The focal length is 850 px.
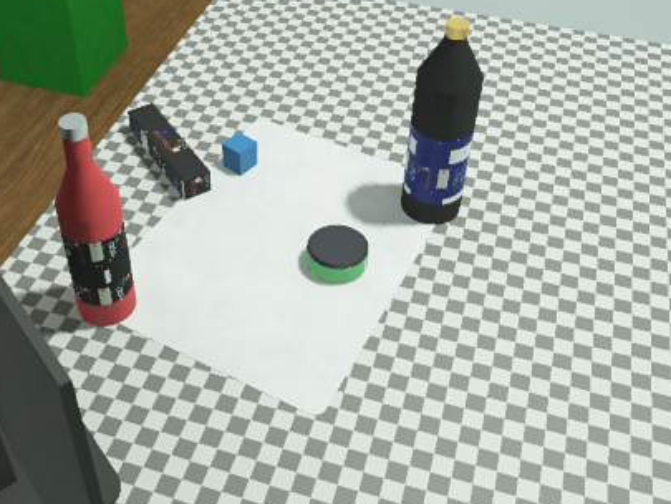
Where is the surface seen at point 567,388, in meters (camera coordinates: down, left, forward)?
(0.162, -0.278, 1.063)

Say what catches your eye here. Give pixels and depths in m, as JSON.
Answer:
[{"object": "box", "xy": [169, 151], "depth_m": 1.277}, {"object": "monitor", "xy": [14, 352], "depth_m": 0.527}, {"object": "bottle", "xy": [93, 231], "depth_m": 0.972}, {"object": "block", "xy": [239, 153], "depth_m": 1.275}]

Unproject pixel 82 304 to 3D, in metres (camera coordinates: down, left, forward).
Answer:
(0.066, 0.321, 1.071)

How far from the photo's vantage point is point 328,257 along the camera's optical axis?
114.6cm

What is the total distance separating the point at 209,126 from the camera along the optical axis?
1393 mm

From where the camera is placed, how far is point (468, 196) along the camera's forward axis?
129.9 centimetres

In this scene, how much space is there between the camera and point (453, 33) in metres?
1.055

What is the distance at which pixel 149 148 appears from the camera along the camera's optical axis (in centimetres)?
131.7

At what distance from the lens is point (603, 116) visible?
1.457 m

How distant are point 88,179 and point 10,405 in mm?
335

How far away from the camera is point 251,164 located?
1315 millimetres

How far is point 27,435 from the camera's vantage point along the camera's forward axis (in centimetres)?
66.5
